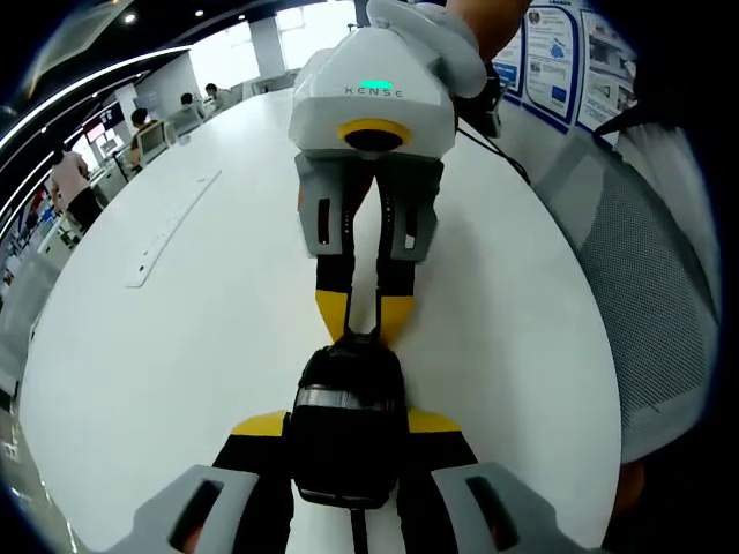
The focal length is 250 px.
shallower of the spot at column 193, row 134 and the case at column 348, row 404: The case at column 348, row 404.
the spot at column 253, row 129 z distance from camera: 22 in.
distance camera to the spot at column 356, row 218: 10 in.
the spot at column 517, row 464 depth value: 5 in.
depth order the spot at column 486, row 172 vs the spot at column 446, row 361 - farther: The spot at column 486, row 172.
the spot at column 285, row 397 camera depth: 6 in.
